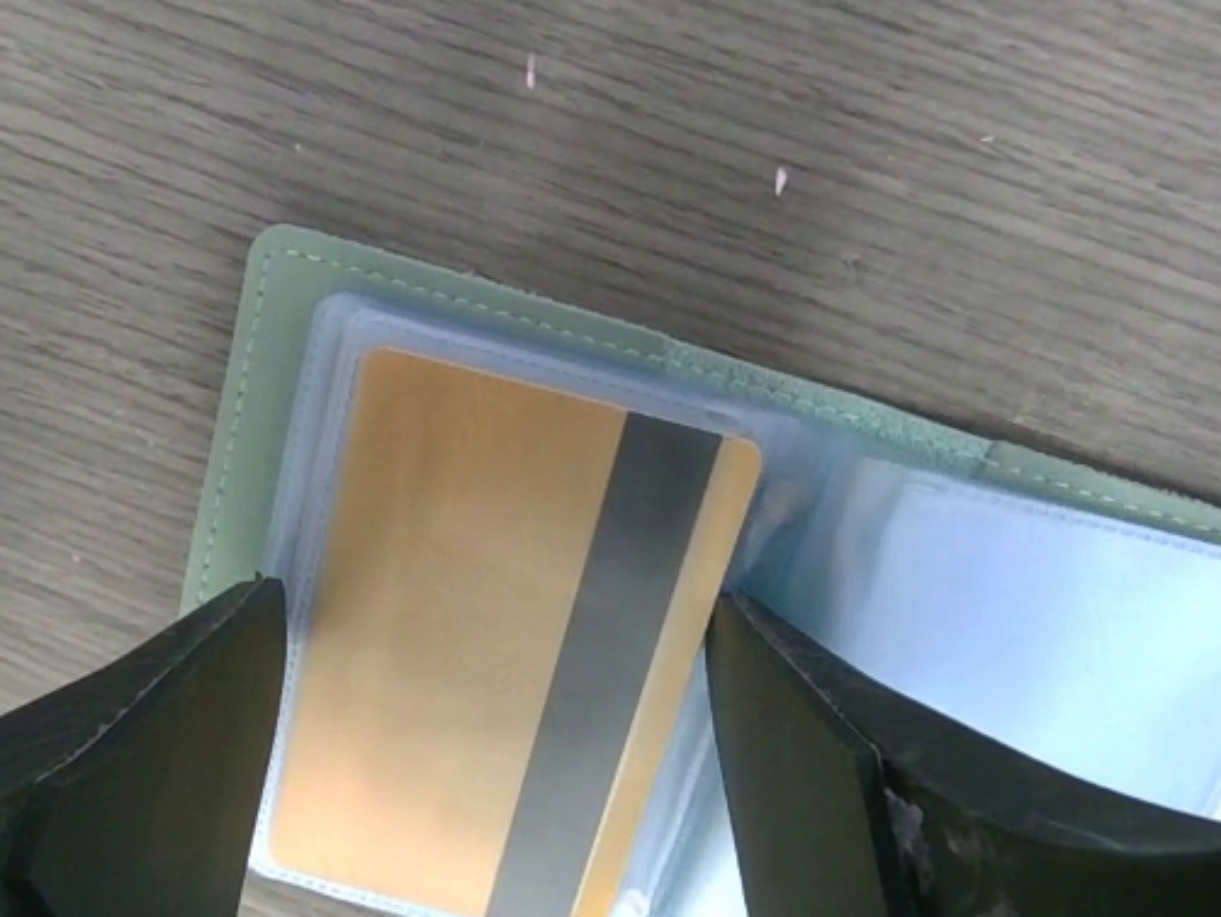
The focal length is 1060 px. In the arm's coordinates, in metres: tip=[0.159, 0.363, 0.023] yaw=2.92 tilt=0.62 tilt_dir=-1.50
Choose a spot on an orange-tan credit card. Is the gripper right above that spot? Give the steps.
Orange-tan credit card: pixel (468, 597)
Where the gripper would land: (485, 618)
Error right in the image ≈ -0.003 m
Error up in the image ≈ 0.003 m
Image right, in the arm's axes = (cos(yaw), sin(yaw)) = (cos(2.92), sin(2.92)) = (-0.976, 0.220)
Image up, in the arm's axes = (-sin(yaw), cos(yaw)) = (-0.220, -0.976)
Move = error right * image right + error up * image up = -0.003 * (-0.976, 0.220) + 0.003 * (-0.220, -0.976) = (0.002, -0.004) m
New position = tip + move = (0.159, 0.363) + (0.002, -0.004) = (0.161, 0.359) m
Distance to move = sqrt(0.002^2 + (-0.004)^2) = 0.004 m
Lined up (within 0.02 m)? 0.004 < 0.02, so yes
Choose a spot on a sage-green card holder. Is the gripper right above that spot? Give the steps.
Sage-green card holder: pixel (276, 378)
Where the gripper would land: (485, 618)
Error right in the image ≈ -0.033 m
Error up in the image ≈ 0.033 m
Image right, in the arm's axes = (cos(yaw), sin(yaw)) = (cos(2.92), sin(2.92)) = (-0.976, 0.220)
Image up, in the arm's axes = (-sin(yaw), cos(yaw)) = (-0.220, -0.976)
Move = error right * image right + error up * image up = -0.033 * (-0.976, 0.220) + 0.033 * (-0.220, -0.976) = (0.025, -0.039) m
New position = tip + move = (0.159, 0.363) + (0.025, -0.039) = (0.184, 0.324) m
Distance to move = sqrt(0.025^2 + (-0.039)^2) = 0.046 m
Lined up (within 0.02 m)? 0.046 >= 0.02, so no
